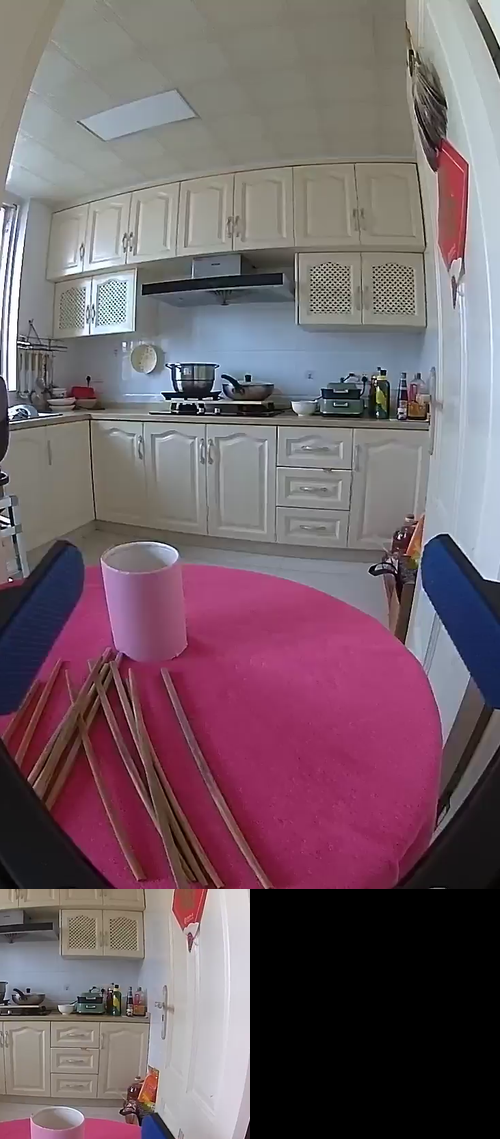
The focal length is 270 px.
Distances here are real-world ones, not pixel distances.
**Report the point-to-point distance between point (x=96, y=939) and point (x=81, y=939).**
I'd say 0.4 ft.

**Report the point-to-point distance between point (x=144, y=1005) and point (x=80, y=912).**
I'd say 3.3 ft.

**Report the point-to-point distance between point (x=28, y=998) and point (x=128, y=1045).**
I'd say 3.2 ft.

**So how far away from us is point (x=128, y=1045) in this picture?**
About 7.4 ft.

**Looking at this photo, what's the depth of point (x=144, y=1005)?**
7.8 ft, roughly.

